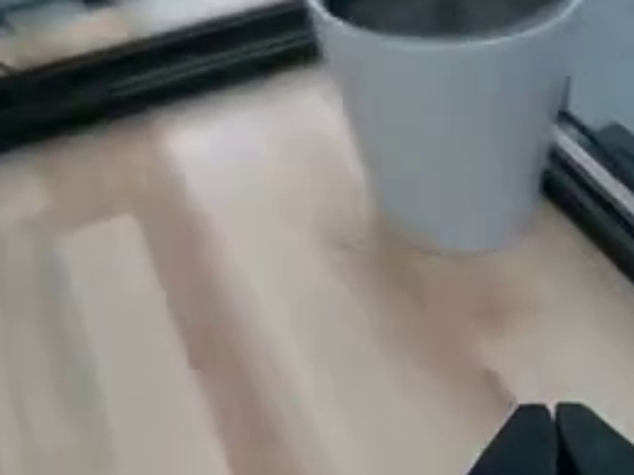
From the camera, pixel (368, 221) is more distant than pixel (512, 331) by 83mm.
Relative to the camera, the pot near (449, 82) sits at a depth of 366mm.
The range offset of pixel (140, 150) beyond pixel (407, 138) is 176mm.
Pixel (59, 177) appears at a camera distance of 559mm.
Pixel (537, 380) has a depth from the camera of 372mm.
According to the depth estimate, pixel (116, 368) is 422mm from the camera.
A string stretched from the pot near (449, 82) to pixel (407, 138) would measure 40mm.
